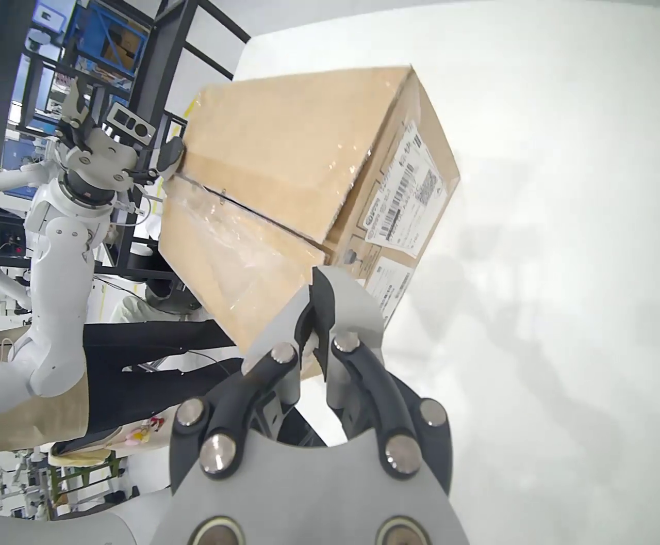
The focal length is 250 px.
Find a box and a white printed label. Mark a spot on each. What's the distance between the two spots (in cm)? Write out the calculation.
Box: at (299, 173), depth ≈ 18.8 cm
White printed label: at (409, 201), depth ≈ 21.3 cm
Offset across the image ≈ 9.3 cm
Depth offset = 21.3 - 18.8 = 2.5 cm
Straight-line distance = sqrt(offset across the image^2 + depth offset^2) = sqrt(9.3^2 + 2.5^2) = 9.6 cm
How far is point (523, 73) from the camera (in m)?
0.234
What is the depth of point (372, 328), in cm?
9.3
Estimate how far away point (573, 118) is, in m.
0.211
